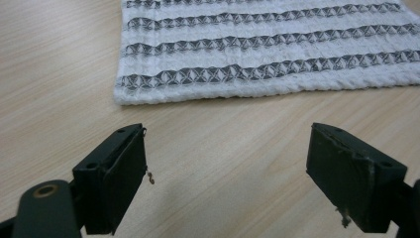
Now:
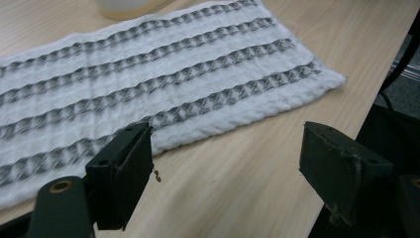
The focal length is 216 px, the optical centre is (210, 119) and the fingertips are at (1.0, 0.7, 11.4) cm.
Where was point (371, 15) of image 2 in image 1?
out of view
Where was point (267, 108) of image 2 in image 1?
[401, 77]
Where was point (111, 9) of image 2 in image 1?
out of view
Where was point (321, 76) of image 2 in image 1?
out of view
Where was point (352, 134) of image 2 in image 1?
out of view
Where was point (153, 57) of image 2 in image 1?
[284, 17]
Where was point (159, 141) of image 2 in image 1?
[301, 81]
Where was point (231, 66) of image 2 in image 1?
[361, 38]
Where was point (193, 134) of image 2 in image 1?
[330, 82]
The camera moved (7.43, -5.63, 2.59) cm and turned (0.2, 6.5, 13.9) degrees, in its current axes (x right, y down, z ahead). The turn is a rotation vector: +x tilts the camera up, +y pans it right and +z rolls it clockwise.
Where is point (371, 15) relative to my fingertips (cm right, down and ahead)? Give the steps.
Match in image 1: out of view, so can't triangulate
Depth by eye ≈ 21.1 cm
Right of the camera ≈ 16.0 cm
Down from the camera ≈ -10.3 cm
From the fingertips = (right, down, depth) - fingertips = (16.0, -10.3, 21.1) - (1.0, 0.7, 11.4) = (15.0, -11.0, 9.7) cm
Between the fingers? no
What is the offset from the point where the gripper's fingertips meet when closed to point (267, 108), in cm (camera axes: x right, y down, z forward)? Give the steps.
Match in image 1: (401, 77)
Lens distortion: small
With the camera's turn undone = (401, 77) rotated by (-0.2, -6.5, -13.9) degrees = (347, 43)
Disparity in x = 347 - 267 = 80 px
Pixels from centre = 347 - 210 = 137 px
Depth = (focal length × move right - pixels from centre × move ahead) / disparity = (216 × 7.43 - 137 × 2.59) / 80 = (1604.88 - 354.83) / 80 = 1250.05 / 80 = 15.6 cm
Right of the camera = (x - centre x) × depth / focal length = (267 - 210) × 15.6 / 216 = 4.1 cm
Down from the camera = (y - centre y) × depth / focal length = (108 - 119) × 15.6 / 216 = -0.8 cm
From the fingertips = (right, down, depth) - fingertips = (4.1, -0.8, 15.6) - (1.0, 0.7, 11.4) = (3.1, -1.5, 4.2) cm
Between the fingers? no
